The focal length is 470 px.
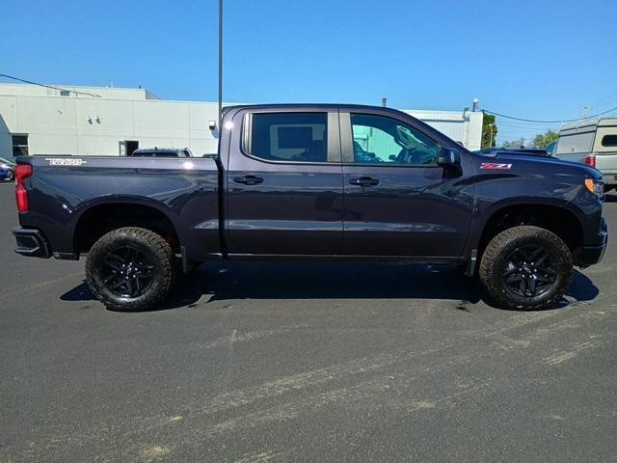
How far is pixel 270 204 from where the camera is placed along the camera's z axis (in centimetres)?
450

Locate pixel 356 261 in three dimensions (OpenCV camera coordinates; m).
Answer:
(0.47, 0.30, 4.67)

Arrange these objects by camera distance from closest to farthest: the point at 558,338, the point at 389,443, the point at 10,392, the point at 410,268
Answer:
the point at 389,443, the point at 10,392, the point at 558,338, the point at 410,268

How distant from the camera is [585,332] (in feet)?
13.6

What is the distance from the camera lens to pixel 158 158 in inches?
177

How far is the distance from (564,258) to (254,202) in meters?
3.06

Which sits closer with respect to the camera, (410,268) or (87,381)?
(87,381)

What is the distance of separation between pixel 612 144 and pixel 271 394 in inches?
645

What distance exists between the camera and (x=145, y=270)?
4.74m

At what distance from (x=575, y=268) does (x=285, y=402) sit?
16.6ft

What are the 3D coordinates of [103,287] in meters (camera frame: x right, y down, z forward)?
(-2.03, 0.56, 4.66)

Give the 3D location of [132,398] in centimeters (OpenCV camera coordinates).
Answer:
(-113, 108, 303)

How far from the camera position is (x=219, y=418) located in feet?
9.21

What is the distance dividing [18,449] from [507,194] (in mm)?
4222

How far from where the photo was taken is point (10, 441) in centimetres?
258

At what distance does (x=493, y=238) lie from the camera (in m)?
4.68

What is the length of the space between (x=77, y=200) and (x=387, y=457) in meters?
3.63

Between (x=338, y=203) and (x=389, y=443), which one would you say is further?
(x=338, y=203)

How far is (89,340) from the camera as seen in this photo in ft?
13.1

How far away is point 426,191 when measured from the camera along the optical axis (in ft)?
14.6

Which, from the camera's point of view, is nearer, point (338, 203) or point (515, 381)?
point (515, 381)

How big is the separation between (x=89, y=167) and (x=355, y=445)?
3.50m

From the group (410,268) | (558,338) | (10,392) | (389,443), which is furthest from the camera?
(410,268)
